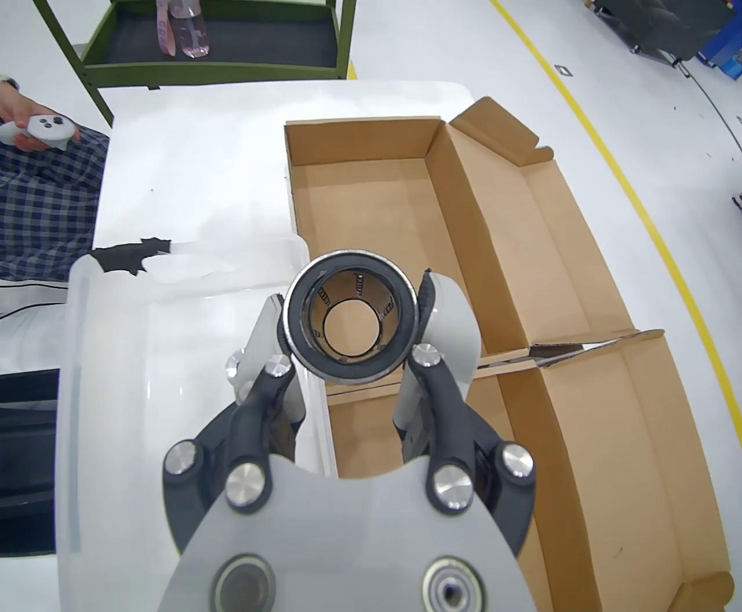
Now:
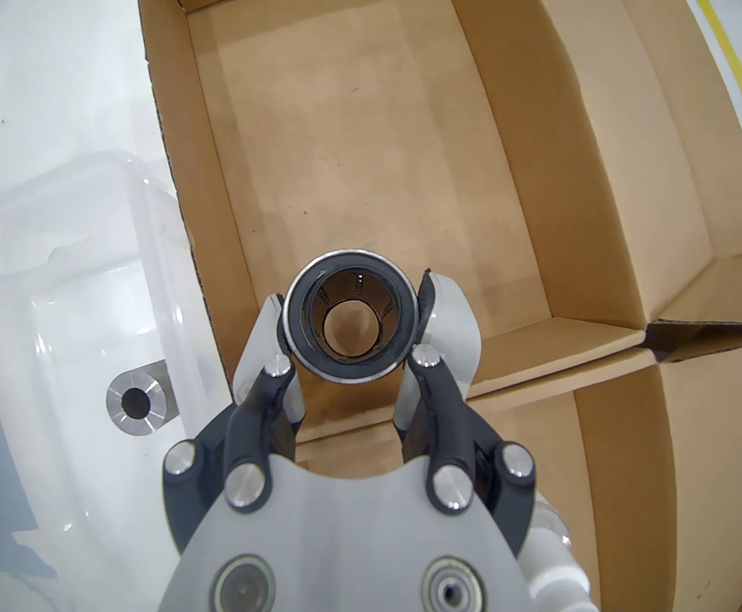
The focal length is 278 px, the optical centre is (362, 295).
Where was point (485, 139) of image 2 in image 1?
[448, 253]
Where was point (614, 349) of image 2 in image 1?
[512, 356]
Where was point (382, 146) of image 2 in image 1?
[394, 250]
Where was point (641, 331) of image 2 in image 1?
[526, 349]
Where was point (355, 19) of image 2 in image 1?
[384, 187]
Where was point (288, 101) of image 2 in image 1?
[345, 221]
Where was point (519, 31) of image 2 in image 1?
[465, 207]
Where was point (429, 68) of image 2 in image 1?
[420, 215]
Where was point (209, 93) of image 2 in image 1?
[301, 209]
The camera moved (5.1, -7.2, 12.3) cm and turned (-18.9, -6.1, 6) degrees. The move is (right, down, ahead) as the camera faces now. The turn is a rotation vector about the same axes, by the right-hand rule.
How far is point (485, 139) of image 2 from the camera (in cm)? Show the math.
Match in image 1: (448, 253)
Lens distortion: small
Without the rotation = (448, 253) rotated by (18.9, 6.1, -6) degrees = (484, 134)
Shift in y = 134 − 139 = -5 px, too small to triangulate
Depth by eye ≈ 19.5 cm
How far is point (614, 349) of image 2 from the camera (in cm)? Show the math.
Match in image 1: (512, 356)
Lens distortion: too large to triangulate
Depth by eye ≈ 13.1 cm
